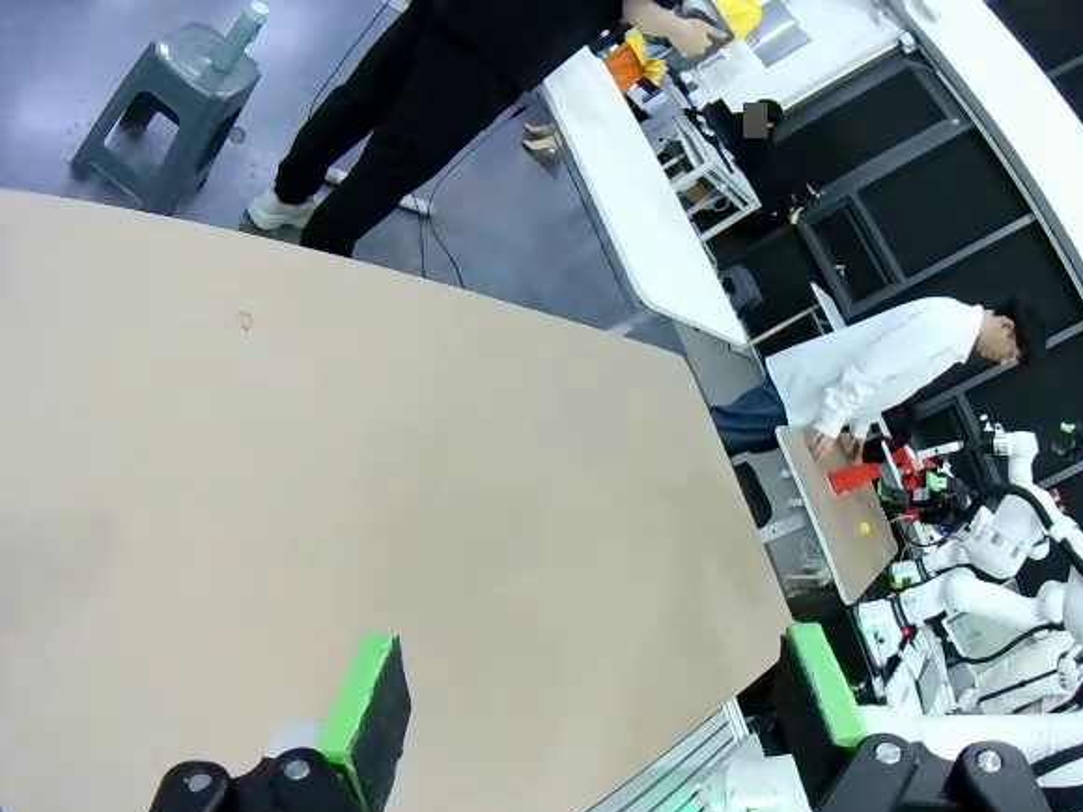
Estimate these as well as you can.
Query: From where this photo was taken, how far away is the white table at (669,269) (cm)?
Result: 165.4cm
